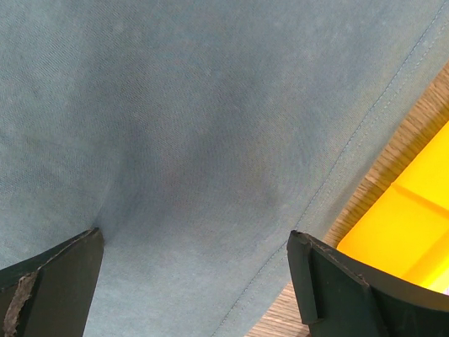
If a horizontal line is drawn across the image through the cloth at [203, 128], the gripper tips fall below it.
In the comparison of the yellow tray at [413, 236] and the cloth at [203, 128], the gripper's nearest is the cloth.
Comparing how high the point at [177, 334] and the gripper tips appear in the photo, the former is lower.
